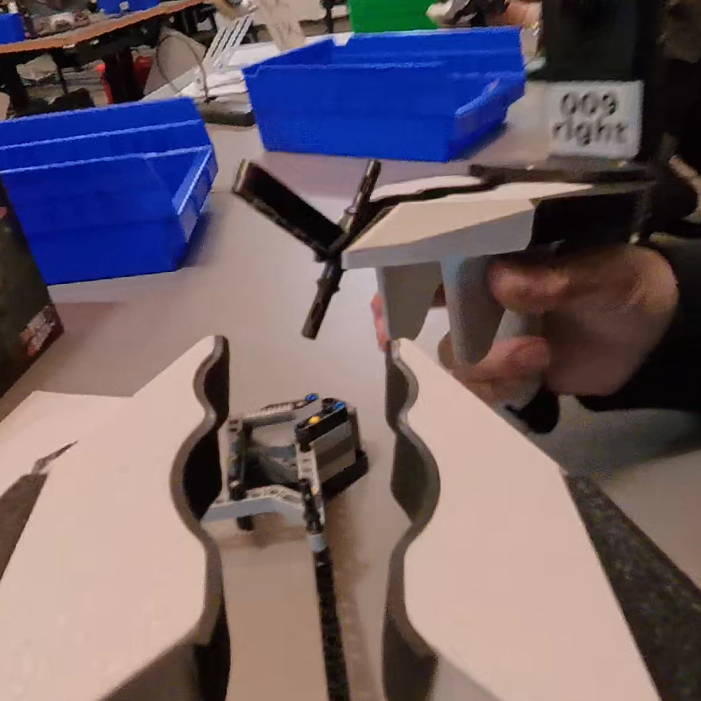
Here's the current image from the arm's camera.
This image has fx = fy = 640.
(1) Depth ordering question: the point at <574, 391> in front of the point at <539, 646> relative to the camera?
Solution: nope
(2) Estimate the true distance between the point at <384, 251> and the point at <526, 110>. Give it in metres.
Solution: about 0.798 m
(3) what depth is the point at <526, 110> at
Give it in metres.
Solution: about 0.904 m
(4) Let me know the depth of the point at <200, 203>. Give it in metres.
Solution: about 0.598 m
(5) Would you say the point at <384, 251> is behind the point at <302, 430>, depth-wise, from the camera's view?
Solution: nope
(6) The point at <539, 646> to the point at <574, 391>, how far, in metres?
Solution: about 0.243 m
